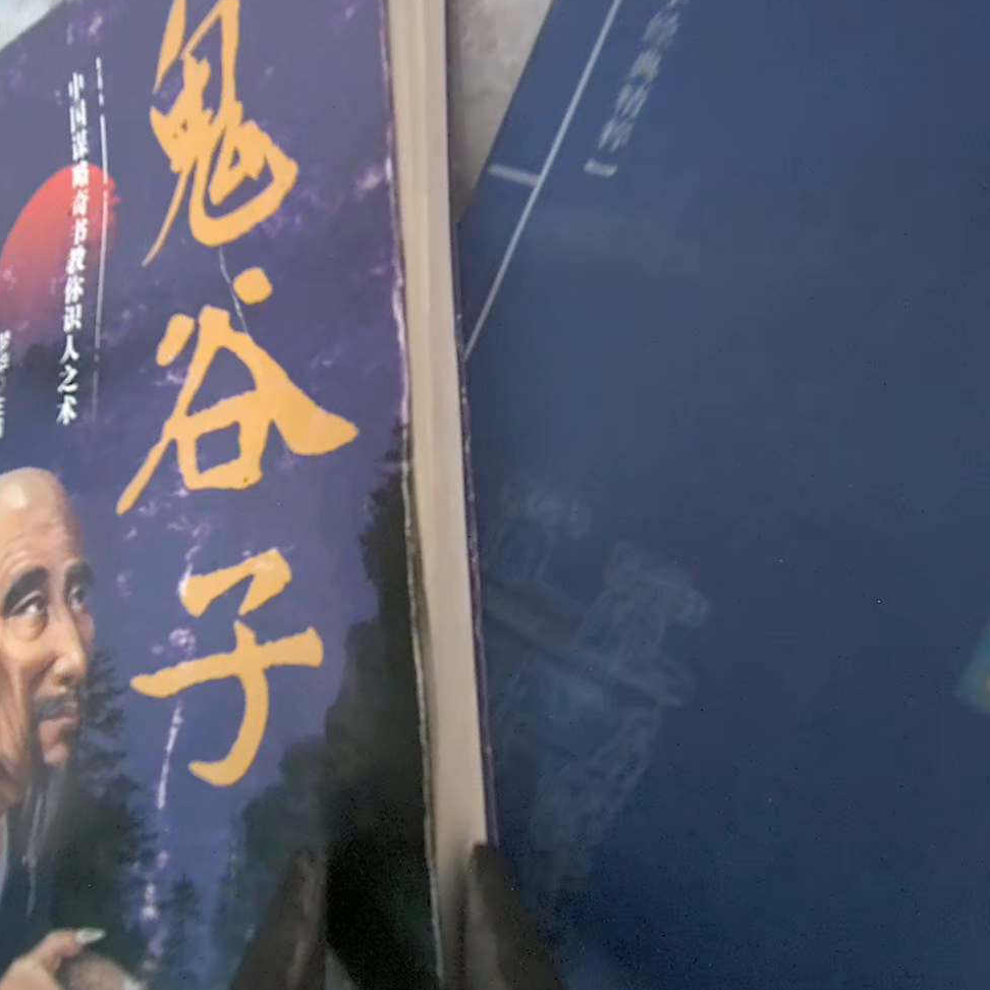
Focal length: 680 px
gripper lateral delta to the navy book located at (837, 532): Right by 5 centimetres.
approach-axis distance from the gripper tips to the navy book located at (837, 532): 1 centimetre.
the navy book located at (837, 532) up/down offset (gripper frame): Up by 5 centimetres.
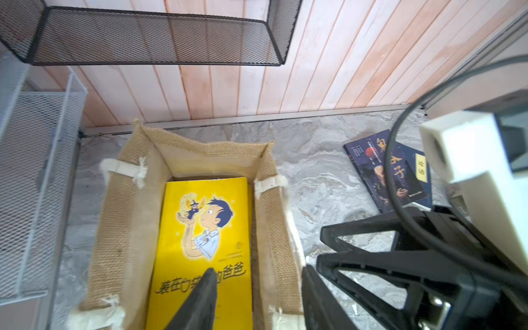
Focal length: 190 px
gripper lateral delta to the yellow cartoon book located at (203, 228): Left by 9 centimetres.
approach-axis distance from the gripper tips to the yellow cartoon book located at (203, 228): 16 centimetres.
